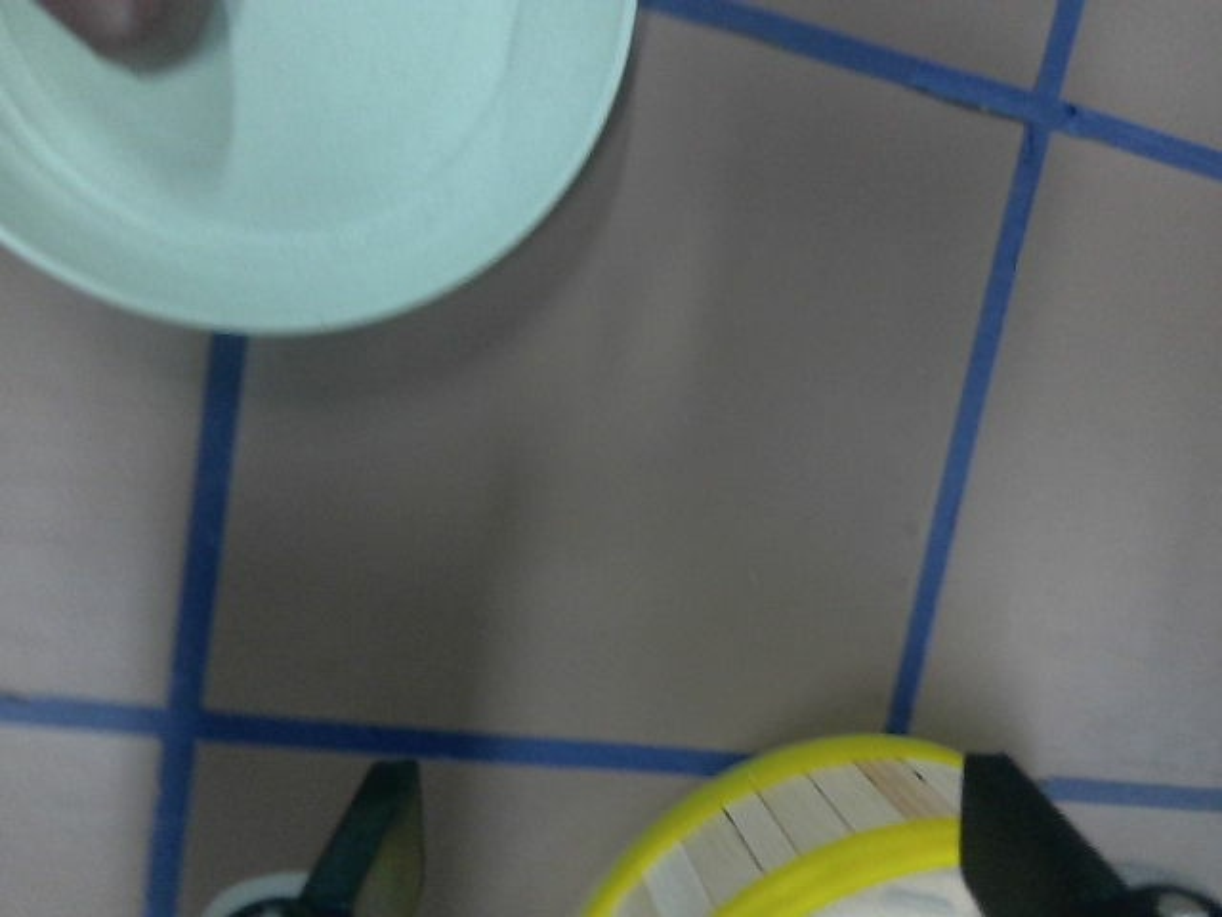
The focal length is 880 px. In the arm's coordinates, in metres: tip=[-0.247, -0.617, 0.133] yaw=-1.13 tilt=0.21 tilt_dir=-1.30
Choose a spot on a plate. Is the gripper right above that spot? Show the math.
Plate: at (340, 157)
Where the gripper would land: (572, 583)
Offset right in the image ≈ -0.065 m
Offset up in the image ≈ 0.130 m
Image right, in the arm's axes = (cos(yaw), sin(yaw)) = (cos(-1.13), sin(-1.13)) = (0.427, -0.904)
Image up, in the arm's axes = (-sin(yaw), cos(yaw)) = (0.904, 0.427)
Move = offset right · image right + offset up · image up = -0.065 · (0.427, -0.904) + 0.130 · (0.904, 0.427) = (0.090, 0.114) m
Goal = tip + move = (-0.247, -0.617) + (0.090, 0.114) = (-0.157, -0.503) m
Length of the move = √(0.090² + 0.114²) = 0.145 m
Lined up (within 0.02 m)? 0.145 ≥ 0.02, so no
